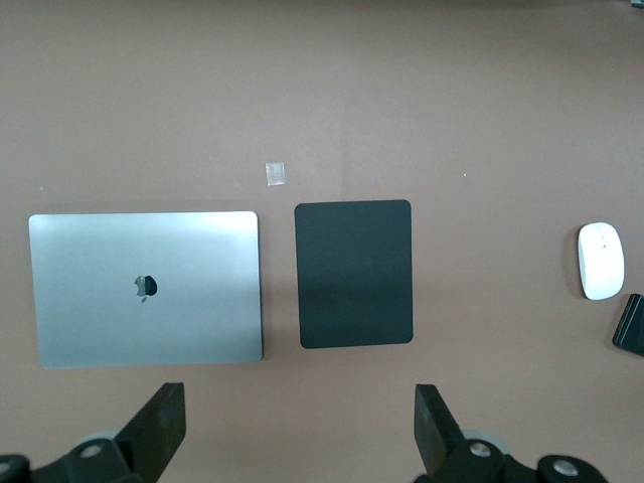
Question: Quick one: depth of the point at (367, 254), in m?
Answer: 0.55 m.

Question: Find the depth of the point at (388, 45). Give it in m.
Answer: 0.53 m.

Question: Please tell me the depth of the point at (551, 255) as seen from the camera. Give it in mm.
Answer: 566 mm.

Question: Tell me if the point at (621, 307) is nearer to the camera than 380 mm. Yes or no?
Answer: No.

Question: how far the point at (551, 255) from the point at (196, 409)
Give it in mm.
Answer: 562 mm.

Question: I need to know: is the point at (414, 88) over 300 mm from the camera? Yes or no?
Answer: Yes.

